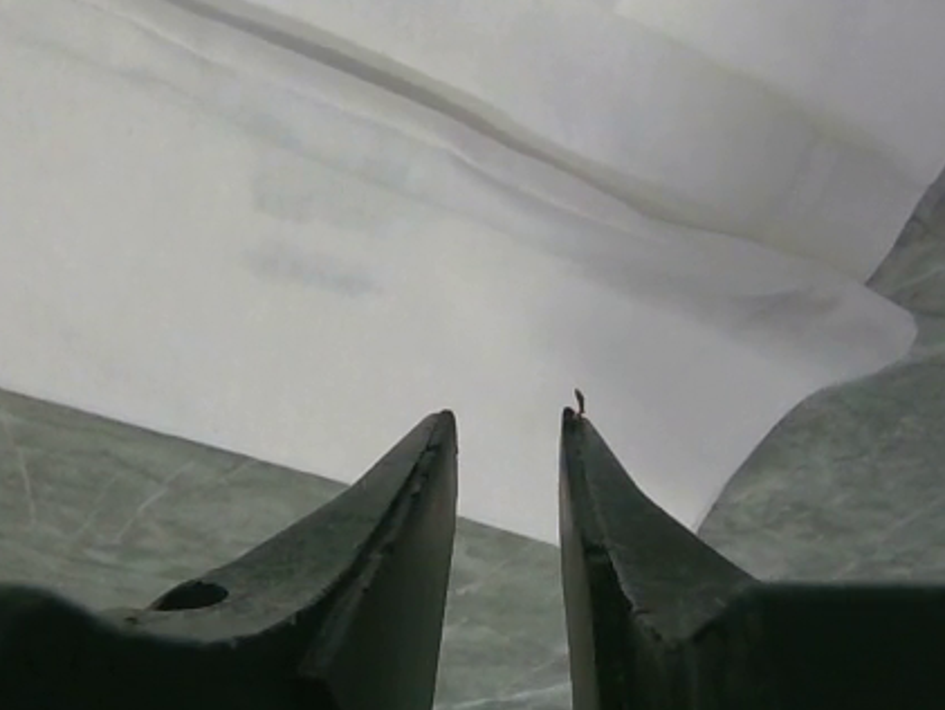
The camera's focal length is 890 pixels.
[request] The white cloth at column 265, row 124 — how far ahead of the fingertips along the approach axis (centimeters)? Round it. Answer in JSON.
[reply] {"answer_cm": 6}
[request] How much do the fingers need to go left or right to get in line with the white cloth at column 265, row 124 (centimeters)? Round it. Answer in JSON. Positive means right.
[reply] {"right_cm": -5}
